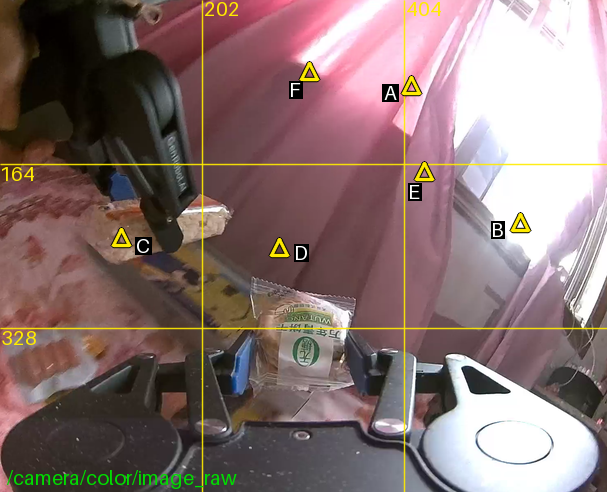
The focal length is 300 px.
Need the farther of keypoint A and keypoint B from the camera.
keypoint B

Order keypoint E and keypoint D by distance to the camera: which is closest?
keypoint E

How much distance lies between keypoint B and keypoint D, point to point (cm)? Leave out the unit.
75.8

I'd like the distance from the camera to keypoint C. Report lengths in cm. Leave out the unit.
16.0

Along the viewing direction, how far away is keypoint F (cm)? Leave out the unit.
71.6

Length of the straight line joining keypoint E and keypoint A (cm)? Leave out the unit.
28.3

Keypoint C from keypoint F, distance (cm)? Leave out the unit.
73.3

